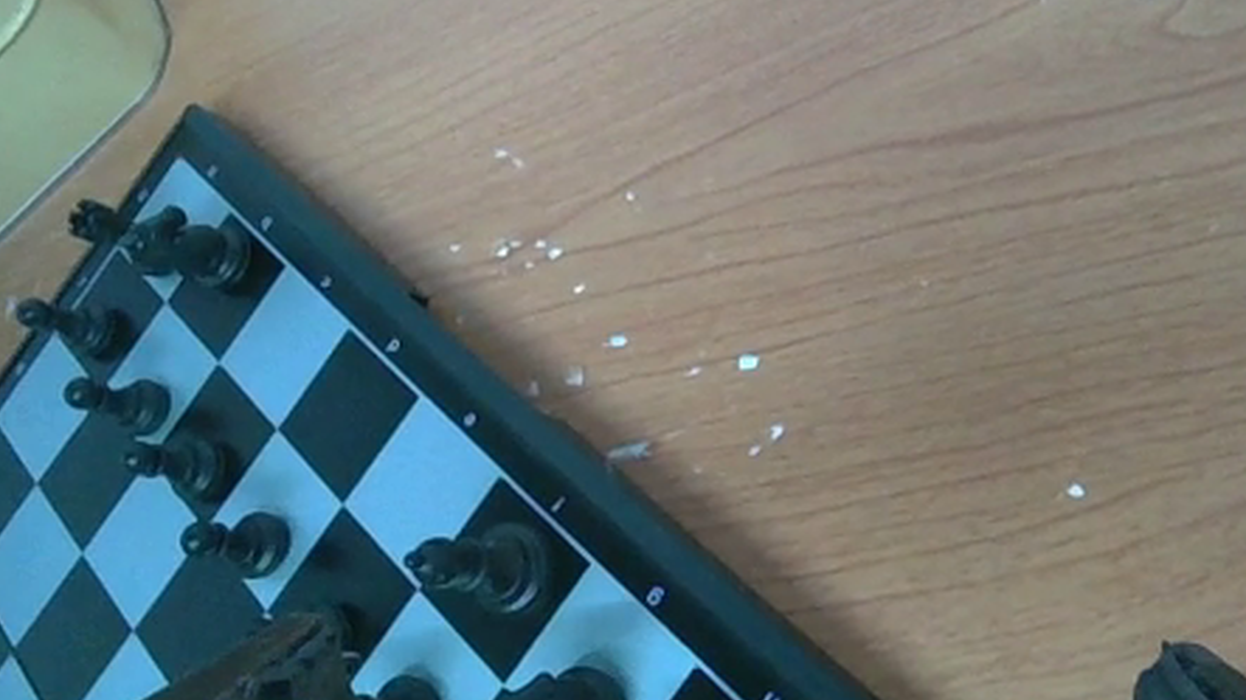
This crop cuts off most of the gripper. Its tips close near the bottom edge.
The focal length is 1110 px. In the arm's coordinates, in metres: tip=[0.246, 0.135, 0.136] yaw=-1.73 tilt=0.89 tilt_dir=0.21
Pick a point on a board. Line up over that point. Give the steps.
Board: at (35, 597)
Spot straight below the gripper: (1030, 676)
Error right in the image ~ -0.257 m
Error up in the image ~ 0.019 m
Image right, in the arm's axes = (cos(yaw), sin(yaw)) = (cos(-1.73), sin(-1.73)) = (-0.159, -0.987)
Image up, in the arm's axes = (-sin(yaw), cos(yaw)) = (0.987, -0.159)
Move = error right * image right + error up * image up = -0.257 * (-0.159, -0.987) + 0.019 * (0.987, -0.159) = (0.060, 0.251) m
Target = tip + move = (0.246, 0.135) + (0.060, 0.251) = (0.306, 0.386) m
Distance to move = sqrt(0.060**2 + 0.251**2) = 0.258 m
Lined up before the move (within 0.02 m)? 0.258 >= 0.02, so no
